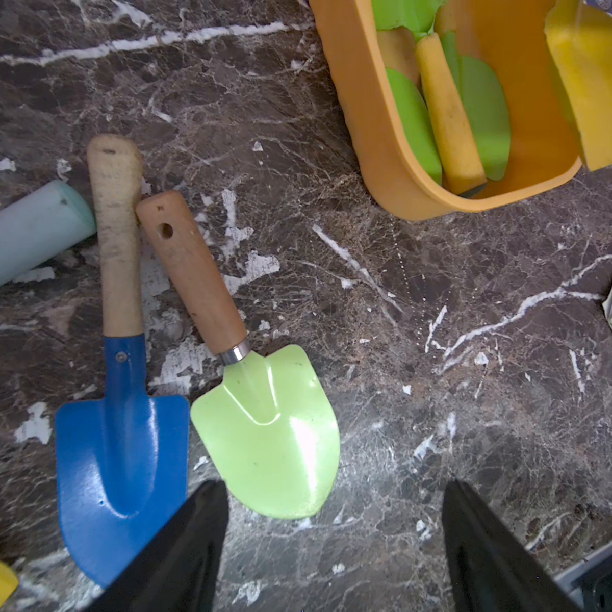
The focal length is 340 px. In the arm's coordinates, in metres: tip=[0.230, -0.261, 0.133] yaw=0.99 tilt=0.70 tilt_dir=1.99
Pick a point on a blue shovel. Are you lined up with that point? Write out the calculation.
Blue shovel: pixel (122, 436)
Spot straight below the gripper: (250, 416)
Gap right in the image ≈ -0.064 m
Gap up in the image ≈ -0.004 m
Image right, in the arm's axes = (cos(yaw), sin(yaw)) = (cos(0.99), sin(0.99)) = (0.549, 0.836)
Image up, in the arm's axes = (-sin(yaw), cos(yaw)) = (-0.836, 0.549)
Move = gap right × image right + gap up × image up = -0.064 × (0.549, 0.836) + (-0.004) × (-0.836, 0.549) = (-0.032, -0.056) m
New position = tip + move = (0.230, -0.261) + (-0.032, -0.056) = (0.198, -0.317) m
Length of the move = √((-0.032)² + (-0.056)²) = 0.064 m
Lined up (within 0.02 m)? 0.064 ≥ 0.02, so no
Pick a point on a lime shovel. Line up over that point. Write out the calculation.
Lime shovel: pixel (265, 424)
Spot straight below the gripper: (250, 416)
Gap right in the image ≈ 0.009 m
Gap up in the image ≈ -0.005 m
Image right, in the arm's axes = (cos(yaw), sin(yaw)) = (cos(0.99), sin(0.99)) = (0.549, 0.836)
Image up, in the arm's axes = (-sin(yaw), cos(yaw)) = (-0.836, 0.549)
Move = gap right × image right + gap up × image up = 0.009 × (0.549, 0.836) + (-0.005) × (-0.836, 0.549) = (0.009, 0.005) m
New position = tip + move = (0.230, -0.261) + (0.009, 0.005) = (0.239, -0.256) m
Length of the move = √(0.009² + 0.005²) = 0.010 m
Lined up before the move (within 0.02 m)? 0.010 < 0.02, so yes
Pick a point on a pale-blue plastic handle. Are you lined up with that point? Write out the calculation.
Pale-blue plastic handle: pixel (47, 222)
Spot straight below the gripper: (250, 416)
Gap right in the image ≈ -0.095 m
Gap up in the image ≈ 0.090 m
Image right, in the arm's axes = (cos(yaw), sin(yaw)) = (cos(0.99), sin(0.99)) = (0.549, 0.836)
Image up, in the arm's axes = (-sin(yaw), cos(yaw)) = (-0.836, 0.549)
Move = gap right × image right + gap up × image up = -0.095 × (0.549, 0.836) + 0.090 × (-0.836, 0.549) = (-0.127, -0.030) m
New position = tip + move = (0.230, -0.261) + (-0.127, -0.030) = (0.103, -0.291) m
Length of the move = √((-0.127)² + (-0.030)²) = 0.130 m
Lined up (within 0.02 m)? 0.130 ≥ 0.02, so no
